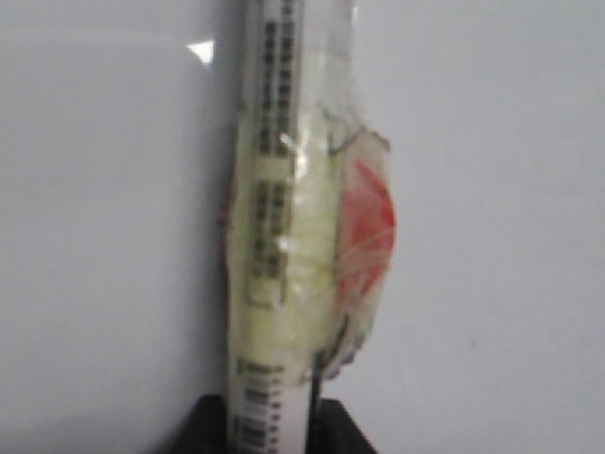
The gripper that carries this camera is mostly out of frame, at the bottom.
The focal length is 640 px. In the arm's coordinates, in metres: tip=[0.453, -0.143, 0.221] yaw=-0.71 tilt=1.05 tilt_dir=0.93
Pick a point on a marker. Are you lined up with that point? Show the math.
Marker: pixel (273, 238)
Spot straight below the gripper: (265, 446)
Error right in the image: about 0.005 m
Error up in the image: about 0.006 m
Image right, in the arm's axes = (cos(yaw), sin(yaw)) = (cos(-0.71), sin(-0.71)) = (0.758, -0.652)
Image up, in the arm's axes = (-sin(yaw), cos(yaw)) = (0.652, 0.758)
Move = error right * image right + error up * image up = 0.005 * (0.758, -0.652) + 0.006 * (0.652, 0.758) = (0.008, 0.001) m
Goal = tip + move = (0.453, -0.143) + (0.008, 0.001) = (0.461, -0.142) m
Distance to move = sqrt(0.008^2 + 0.001^2) = 0.008 m
Lined up (within 0.02 m)? 0.008 < 0.02, so yes
